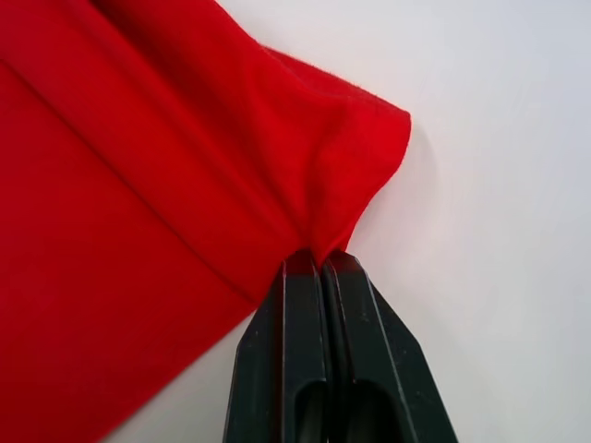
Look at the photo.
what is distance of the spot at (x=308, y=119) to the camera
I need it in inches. 4.1 in
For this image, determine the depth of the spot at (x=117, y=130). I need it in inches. 4.2 in
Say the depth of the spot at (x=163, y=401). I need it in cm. 8.6 cm
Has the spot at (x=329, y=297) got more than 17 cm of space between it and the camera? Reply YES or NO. NO
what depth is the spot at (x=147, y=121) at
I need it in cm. 10.8 cm
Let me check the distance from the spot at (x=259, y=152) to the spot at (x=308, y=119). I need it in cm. 1.7 cm
